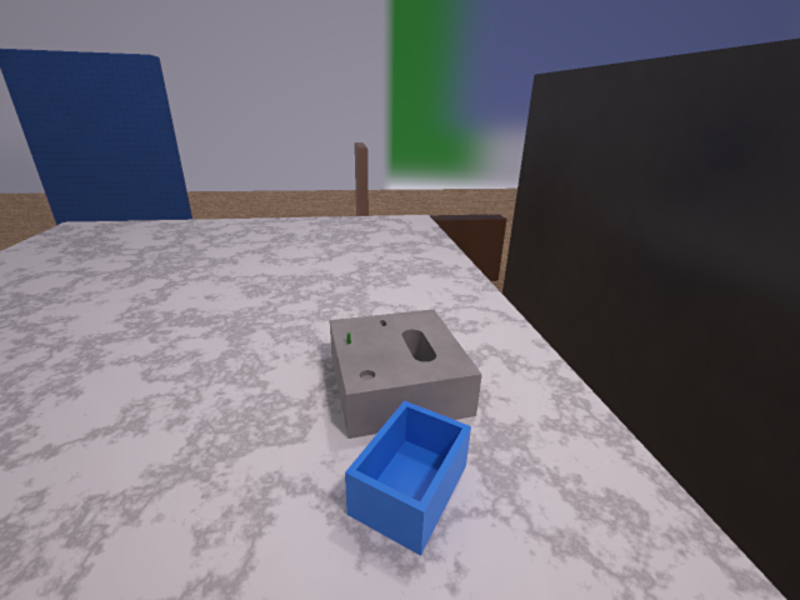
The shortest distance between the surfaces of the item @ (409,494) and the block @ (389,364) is 0.5 inches.
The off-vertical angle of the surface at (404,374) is 90 degrees.
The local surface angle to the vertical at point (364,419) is 0 degrees.
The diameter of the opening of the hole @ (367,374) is 0.6 inches.
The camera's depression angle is 26 degrees.
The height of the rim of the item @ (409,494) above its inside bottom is 1.7 inches.
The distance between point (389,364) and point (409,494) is 5.0 inches.
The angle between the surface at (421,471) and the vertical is 90 degrees.
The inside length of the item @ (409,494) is 3.3 inches.
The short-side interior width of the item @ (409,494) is 2.2 inches.
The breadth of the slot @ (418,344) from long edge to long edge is 1.0 inches.
